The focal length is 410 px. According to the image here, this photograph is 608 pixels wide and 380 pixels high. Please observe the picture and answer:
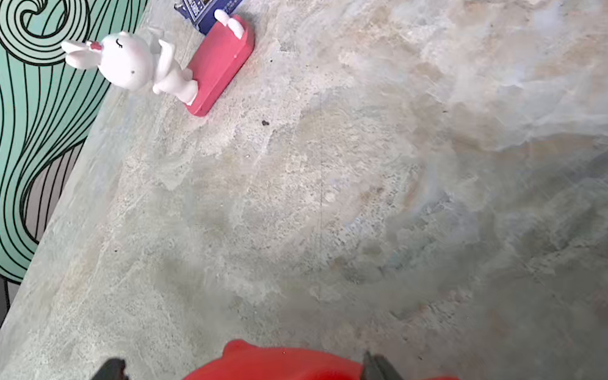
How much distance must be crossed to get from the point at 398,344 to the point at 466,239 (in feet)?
0.15

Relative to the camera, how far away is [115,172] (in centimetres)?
35.3

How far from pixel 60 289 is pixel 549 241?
1.160 feet

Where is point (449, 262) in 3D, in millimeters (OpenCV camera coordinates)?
(55, 25, 179)

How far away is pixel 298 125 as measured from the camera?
244 millimetres

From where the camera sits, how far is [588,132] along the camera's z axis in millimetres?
167

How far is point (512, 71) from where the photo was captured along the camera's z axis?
0.19m

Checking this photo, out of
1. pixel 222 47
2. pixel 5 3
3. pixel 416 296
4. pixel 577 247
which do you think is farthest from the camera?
pixel 5 3

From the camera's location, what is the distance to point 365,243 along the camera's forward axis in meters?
0.20

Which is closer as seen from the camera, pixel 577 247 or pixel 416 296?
pixel 577 247

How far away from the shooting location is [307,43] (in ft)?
0.86

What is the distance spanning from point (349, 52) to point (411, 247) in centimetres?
11.0

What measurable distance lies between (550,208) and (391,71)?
9.3cm

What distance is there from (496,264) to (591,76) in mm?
75

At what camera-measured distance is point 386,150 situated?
0.681 feet

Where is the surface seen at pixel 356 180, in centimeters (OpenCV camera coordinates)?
(2.4, -0.5, 21.1)

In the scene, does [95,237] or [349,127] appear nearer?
[349,127]

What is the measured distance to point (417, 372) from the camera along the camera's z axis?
17.3 centimetres

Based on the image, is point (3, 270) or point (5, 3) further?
point (3, 270)

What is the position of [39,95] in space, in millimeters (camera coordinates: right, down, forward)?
(-307, -102, 425)

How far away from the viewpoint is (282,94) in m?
0.26

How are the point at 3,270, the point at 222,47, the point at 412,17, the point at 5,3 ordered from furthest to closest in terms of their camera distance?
the point at 3,270 > the point at 5,3 > the point at 222,47 > the point at 412,17

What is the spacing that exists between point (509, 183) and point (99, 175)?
0.34 metres
